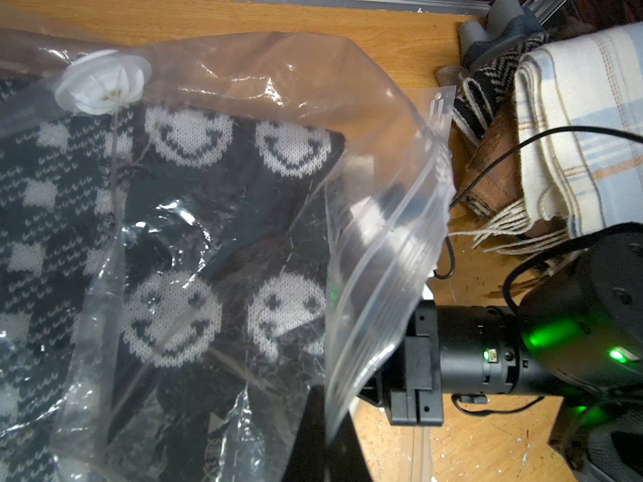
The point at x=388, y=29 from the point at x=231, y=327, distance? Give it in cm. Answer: 44.0 centimeters
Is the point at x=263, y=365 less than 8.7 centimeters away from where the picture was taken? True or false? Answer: False
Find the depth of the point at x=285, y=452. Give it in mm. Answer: 187 millimeters
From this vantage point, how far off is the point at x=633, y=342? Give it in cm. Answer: 11.6 centimeters
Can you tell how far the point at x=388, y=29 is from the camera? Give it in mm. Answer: 402 millimeters
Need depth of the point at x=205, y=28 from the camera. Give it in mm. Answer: 318 millimeters
